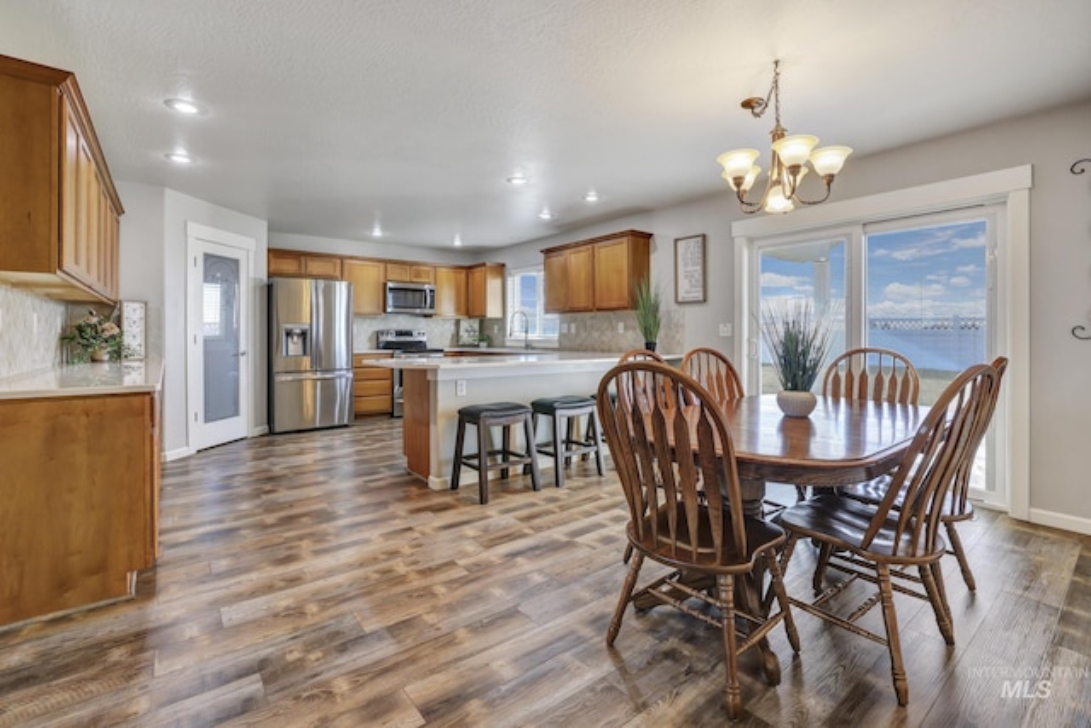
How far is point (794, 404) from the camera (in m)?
2.168
